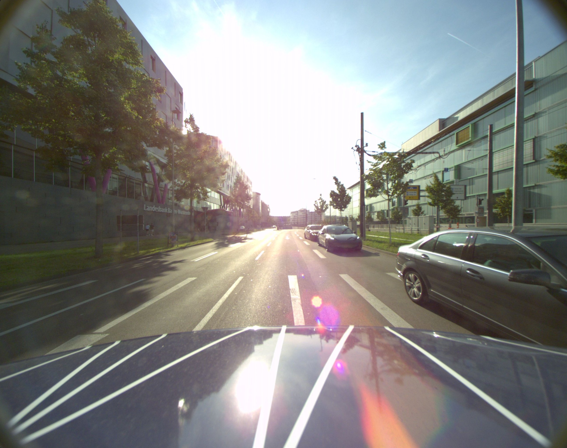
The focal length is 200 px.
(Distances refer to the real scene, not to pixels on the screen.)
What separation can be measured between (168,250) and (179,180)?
9667 mm

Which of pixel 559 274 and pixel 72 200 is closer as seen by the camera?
pixel 559 274

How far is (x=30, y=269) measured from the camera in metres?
7.96

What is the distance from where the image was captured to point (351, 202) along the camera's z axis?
20991 mm

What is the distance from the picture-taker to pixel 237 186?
127 feet

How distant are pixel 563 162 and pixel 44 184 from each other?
123 ft

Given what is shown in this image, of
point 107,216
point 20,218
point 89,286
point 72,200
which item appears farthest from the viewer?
point 107,216

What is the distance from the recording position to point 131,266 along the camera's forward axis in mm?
8915

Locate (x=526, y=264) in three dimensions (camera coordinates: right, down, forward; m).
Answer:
(3.38, 0.53, 2.78)

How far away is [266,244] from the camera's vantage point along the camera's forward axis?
16471 millimetres

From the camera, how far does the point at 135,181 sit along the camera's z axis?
28.2 m

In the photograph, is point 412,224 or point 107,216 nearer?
point 107,216

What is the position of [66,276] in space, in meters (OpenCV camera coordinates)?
(-7.52, 1.72, 6.87)

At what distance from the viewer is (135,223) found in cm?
1095

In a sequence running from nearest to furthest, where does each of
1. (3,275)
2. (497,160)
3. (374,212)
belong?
(3,275) → (497,160) → (374,212)

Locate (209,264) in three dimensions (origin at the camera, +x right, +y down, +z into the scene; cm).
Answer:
(-337, 170, 886)

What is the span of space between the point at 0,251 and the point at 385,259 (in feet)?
72.6

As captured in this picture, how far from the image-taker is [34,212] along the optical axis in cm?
1569

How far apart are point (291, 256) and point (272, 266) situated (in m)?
2.67

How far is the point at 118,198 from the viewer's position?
77.4 ft

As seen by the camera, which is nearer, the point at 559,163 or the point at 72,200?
the point at 559,163

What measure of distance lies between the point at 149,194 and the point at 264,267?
3136 cm

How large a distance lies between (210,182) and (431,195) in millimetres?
23456
